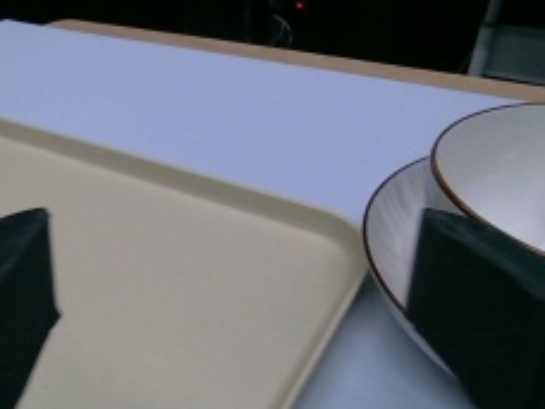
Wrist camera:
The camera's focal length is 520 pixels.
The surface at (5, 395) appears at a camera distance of 70 mm.
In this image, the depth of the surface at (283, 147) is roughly 356 mm.
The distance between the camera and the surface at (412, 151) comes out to 356 mm.
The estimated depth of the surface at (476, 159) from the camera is 221 mm.
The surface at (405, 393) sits 196 mm from the camera.
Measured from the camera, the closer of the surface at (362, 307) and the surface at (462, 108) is the surface at (362, 307).
